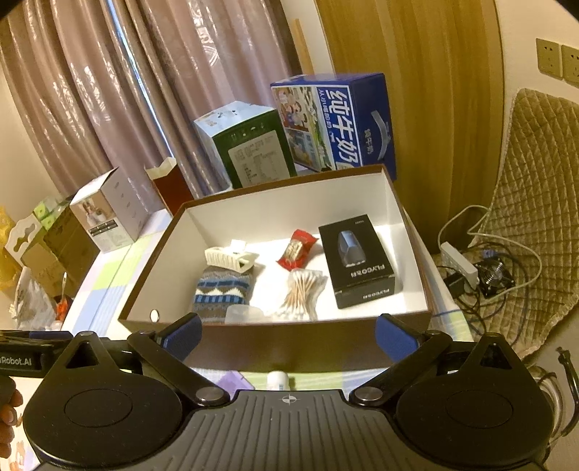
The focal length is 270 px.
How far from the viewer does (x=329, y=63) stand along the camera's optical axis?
0.505 metres

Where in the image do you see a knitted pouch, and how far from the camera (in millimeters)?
(223, 290), 395 millimeters

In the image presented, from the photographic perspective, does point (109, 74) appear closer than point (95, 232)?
No

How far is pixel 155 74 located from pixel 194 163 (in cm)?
57.2

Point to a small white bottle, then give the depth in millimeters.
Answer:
(278, 380), 277 millimeters

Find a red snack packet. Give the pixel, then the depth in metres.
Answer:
[298, 250], 0.410 metres

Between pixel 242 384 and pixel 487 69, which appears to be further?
pixel 487 69

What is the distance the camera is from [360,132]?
417mm

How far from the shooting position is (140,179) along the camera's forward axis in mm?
1428

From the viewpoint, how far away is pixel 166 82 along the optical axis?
1.092 metres

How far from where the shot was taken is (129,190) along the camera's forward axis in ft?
2.111

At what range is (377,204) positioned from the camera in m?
0.404

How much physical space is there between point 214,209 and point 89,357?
15.74 inches

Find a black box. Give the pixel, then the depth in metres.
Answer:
[356,265], 0.336 metres

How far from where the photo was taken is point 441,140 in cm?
59.9

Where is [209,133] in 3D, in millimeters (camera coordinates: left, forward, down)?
(142, 435, -207)

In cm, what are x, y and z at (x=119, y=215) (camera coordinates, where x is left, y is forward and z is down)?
(43.1, 58.5, -8.8)

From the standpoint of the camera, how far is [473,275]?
0.564 m

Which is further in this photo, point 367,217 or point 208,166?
point 208,166

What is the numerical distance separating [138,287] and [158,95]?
127.1 centimetres

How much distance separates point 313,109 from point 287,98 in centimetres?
9.7
